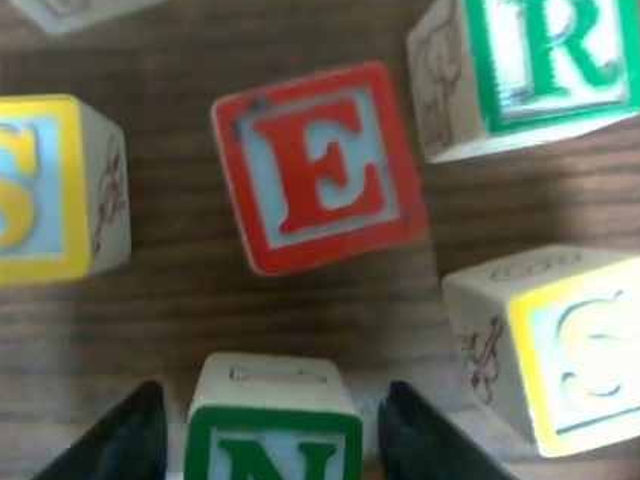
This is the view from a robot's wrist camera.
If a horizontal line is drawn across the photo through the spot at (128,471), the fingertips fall above it.
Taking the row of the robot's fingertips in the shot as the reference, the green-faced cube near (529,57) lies above it.
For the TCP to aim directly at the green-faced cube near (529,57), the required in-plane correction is 45 millimetres right and 62 millimetres up.
